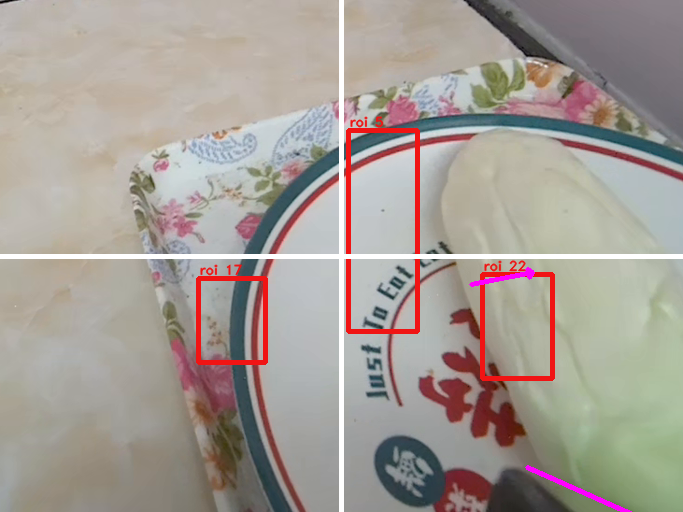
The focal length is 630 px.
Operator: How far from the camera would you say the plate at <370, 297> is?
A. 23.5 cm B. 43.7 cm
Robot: A
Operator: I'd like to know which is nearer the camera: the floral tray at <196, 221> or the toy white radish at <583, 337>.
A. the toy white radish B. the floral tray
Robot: A
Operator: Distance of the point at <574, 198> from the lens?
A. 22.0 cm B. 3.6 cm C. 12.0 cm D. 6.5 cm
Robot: A
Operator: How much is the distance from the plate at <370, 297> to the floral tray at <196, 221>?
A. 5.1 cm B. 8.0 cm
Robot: B
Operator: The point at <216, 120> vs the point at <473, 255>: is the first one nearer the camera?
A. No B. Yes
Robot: A
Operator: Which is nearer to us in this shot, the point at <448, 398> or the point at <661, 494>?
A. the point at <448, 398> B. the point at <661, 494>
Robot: B
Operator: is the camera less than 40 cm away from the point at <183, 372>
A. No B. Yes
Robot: B
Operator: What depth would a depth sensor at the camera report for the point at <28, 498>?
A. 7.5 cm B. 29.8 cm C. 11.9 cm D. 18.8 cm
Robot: D
